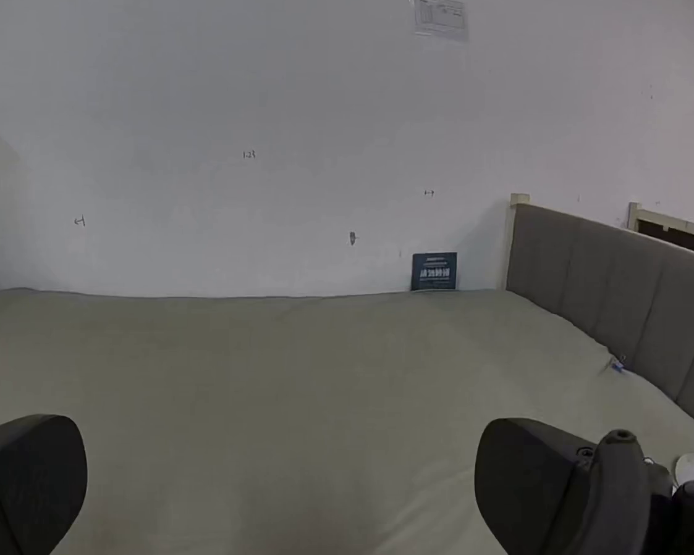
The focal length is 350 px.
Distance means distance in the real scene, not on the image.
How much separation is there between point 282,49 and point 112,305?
1.001 meters

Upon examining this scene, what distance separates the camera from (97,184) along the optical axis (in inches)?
37.67

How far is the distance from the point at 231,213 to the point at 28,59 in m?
1.036

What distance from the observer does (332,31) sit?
951mm

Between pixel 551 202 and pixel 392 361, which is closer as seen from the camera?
pixel 392 361

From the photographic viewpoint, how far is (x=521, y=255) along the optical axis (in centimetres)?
113.1

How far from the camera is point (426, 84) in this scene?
1.059 metres

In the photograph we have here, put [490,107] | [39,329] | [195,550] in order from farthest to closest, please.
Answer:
[490,107] → [39,329] → [195,550]

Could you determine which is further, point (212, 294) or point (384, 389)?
point (212, 294)

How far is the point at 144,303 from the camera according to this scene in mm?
992

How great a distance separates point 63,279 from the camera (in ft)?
3.369

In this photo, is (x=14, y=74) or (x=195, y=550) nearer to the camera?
(x=195, y=550)

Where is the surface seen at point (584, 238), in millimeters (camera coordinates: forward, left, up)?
(828, -656, 90)

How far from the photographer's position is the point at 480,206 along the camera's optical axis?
48.34 inches

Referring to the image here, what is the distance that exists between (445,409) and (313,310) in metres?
0.522

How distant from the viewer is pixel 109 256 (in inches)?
40.94

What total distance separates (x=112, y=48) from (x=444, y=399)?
1.396 m

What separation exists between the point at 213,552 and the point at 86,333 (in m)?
0.716

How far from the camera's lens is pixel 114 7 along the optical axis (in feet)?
2.508

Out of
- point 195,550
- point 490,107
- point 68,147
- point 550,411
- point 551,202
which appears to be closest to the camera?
point 195,550

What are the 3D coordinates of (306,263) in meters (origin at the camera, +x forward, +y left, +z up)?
(1.176, 0.137, 0.045)

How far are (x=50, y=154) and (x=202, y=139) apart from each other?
59.6cm

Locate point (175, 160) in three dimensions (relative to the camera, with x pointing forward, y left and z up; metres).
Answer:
(0.991, 0.547, 0.376)
